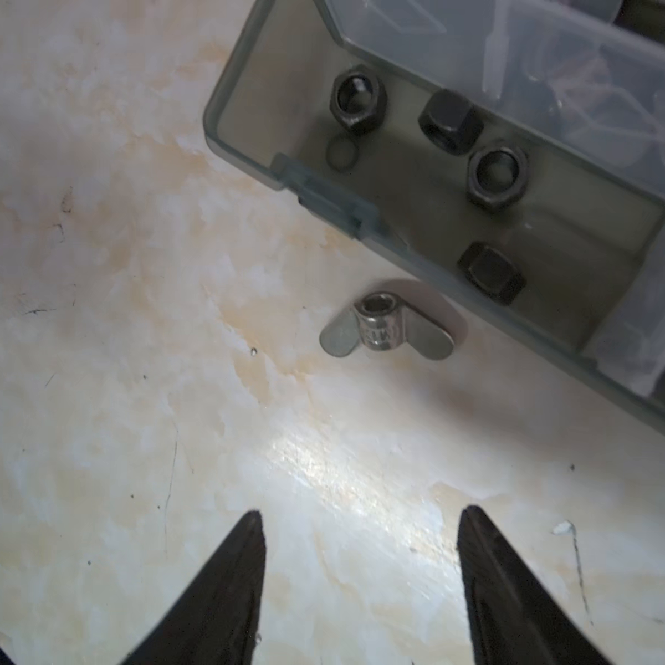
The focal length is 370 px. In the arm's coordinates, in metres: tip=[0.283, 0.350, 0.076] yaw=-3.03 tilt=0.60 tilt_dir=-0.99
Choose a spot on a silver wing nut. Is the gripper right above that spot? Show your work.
Silver wing nut: at (376, 331)
Where the gripper would land: (411, 466)
Gap right in the picture ≈ -0.009 m
Gap up in the picture ≈ 0.050 m
Picture right, in the arm's axes = (cos(yaw), sin(yaw)) = (cos(-3.03), sin(-3.03)) = (-0.994, -0.111)
Picture up, in the arm's axes = (-sin(yaw), cos(yaw)) = (0.111, -0.994)
Move = gap right · picture right + gap up · picture up = -0.009 · (-0.994, -0.111) + 0.050 · (0.111, -0.994) = (0.014, -0.049) m
Goal = tip + move = (0.283, 0.350) + (0.014, -0.049) = (0.297, 0.301) m
Distance to move = √(0.014² + (-0.049)²) = 0.051 m
Lined up (within 0.02 m)? 0.051 ≥ 0.02, so no
